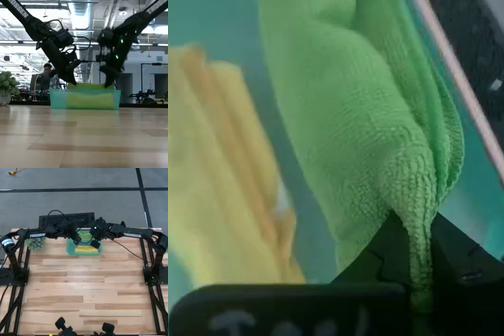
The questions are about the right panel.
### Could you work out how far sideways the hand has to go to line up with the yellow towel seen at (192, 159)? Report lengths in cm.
I'd say 12.1cm to the left.

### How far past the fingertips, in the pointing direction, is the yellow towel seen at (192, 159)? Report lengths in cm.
Close to 7.2cm.

